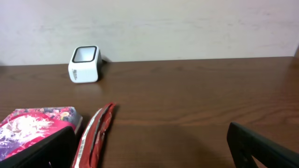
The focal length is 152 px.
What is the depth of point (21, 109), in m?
0.30
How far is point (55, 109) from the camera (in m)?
0.29
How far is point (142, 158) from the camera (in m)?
0.25
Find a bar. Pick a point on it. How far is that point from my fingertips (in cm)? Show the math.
Where the fingertips would meet: at (147, 139), depth ≈ 9.5 cm
Bar: at (95, 135), depth ≈ 26.4 cm
Ahead = object depth − fingertip depth = 26.4 − 9.5 = 16.9 cm
Right of the fingertips ≈ -9.1 cm
Down from the fingertips ≈ 5.6 cm
Total distance = √(ahead² + right² + down²) = √(16.9² + (-9.1)² + 5.6²) = 20.0 cm
